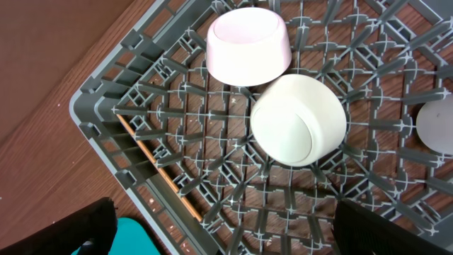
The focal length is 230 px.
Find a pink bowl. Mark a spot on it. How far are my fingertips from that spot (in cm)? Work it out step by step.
Where the fingertips would meet: at (223, 210), depth ≈ 9.5 cm
Pink bowl: at (249, 49), depth ≈ 26.4 cm
Ahead = object depth - fingertip depth = 26.4 - 9.5 = 16.9 cm
Right of the fingertips ≈ 2.9 cm
Down from the fingertips ≈ -12.4 cm
Total distance = √(ahead² + right² + down²) = √(16.9² + 2.9² + (-12.4)²) = 21.2 cm
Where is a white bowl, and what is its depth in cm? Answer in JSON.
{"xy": [298, 117], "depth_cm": 24.9}
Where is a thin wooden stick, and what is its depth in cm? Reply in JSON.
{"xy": [187, 205], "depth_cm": 38.5}
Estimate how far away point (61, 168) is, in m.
0.48
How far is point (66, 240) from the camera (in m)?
0.07
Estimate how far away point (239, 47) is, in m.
0.26
